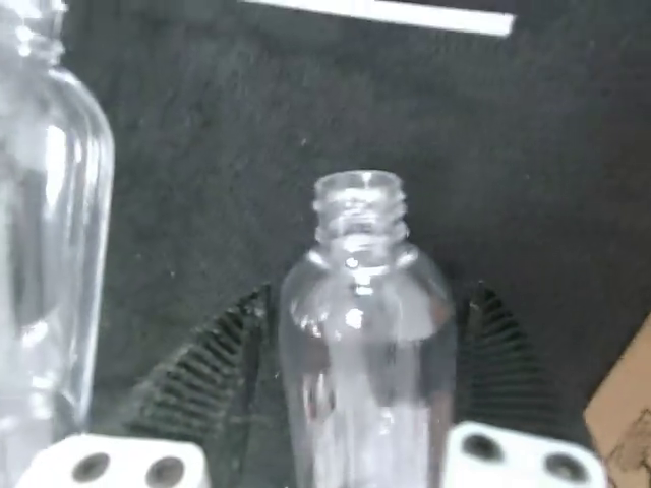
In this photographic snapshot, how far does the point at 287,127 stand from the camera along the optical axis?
0.12 meters

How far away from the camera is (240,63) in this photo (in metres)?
0.11

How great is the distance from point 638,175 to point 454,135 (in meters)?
0.05

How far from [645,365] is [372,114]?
103 millimetres

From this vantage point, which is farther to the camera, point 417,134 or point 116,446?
point 417,134

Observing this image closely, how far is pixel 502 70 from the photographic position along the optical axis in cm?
11.2

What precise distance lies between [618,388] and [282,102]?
0.12 m

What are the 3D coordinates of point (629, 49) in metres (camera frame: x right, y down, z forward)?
(0.074, -0.046, 0.110)

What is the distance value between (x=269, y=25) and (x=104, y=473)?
0.10 m

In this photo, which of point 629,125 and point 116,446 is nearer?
point 116,446

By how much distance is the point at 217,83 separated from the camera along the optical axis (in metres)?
0.11

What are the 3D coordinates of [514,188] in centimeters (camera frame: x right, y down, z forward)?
(5.1, -1.4, 12.2)

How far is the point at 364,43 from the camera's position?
11.0 cm

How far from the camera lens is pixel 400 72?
0.11m

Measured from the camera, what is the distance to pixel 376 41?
0.11 m

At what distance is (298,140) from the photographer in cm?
11.8

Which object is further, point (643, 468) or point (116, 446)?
point (643, 468)

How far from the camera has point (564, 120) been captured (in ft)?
0.38

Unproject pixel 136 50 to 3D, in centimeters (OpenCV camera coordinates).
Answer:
(-4.4, -4.6, 11.1)

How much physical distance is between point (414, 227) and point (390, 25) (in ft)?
0.17
